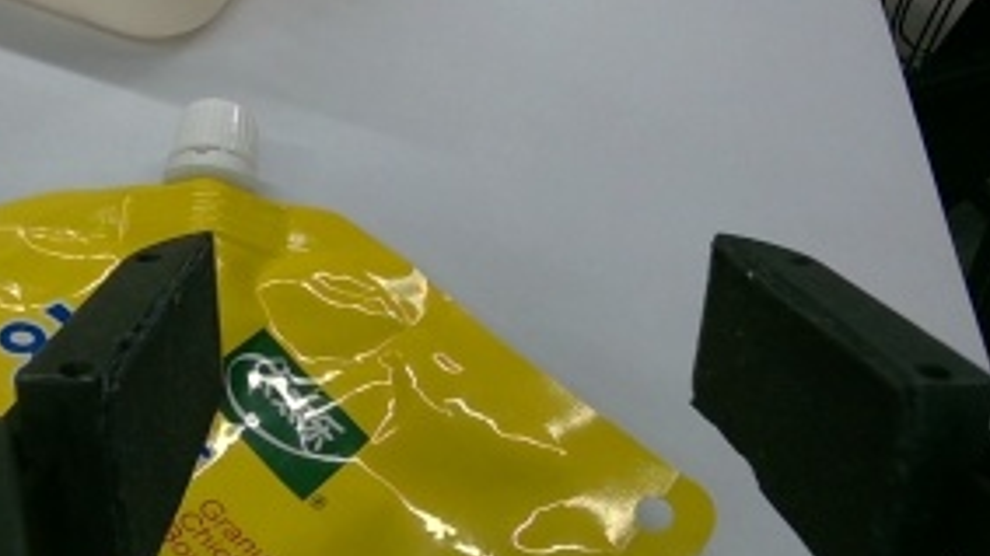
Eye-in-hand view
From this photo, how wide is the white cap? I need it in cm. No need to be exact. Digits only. 2
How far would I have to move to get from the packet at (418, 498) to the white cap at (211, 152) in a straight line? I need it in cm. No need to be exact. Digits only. 9
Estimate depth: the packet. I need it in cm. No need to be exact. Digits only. 15
